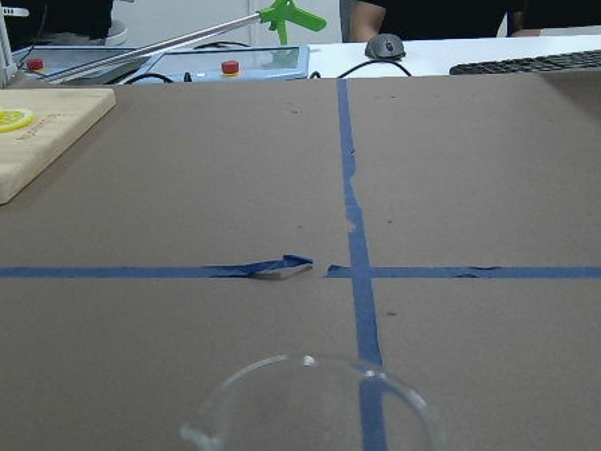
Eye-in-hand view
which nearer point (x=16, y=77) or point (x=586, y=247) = point (x=586, y=247)
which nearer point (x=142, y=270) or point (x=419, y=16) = point (x=142, y=270)
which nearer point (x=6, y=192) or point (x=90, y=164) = point (x=6, y=192)
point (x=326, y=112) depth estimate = 59 centimetres
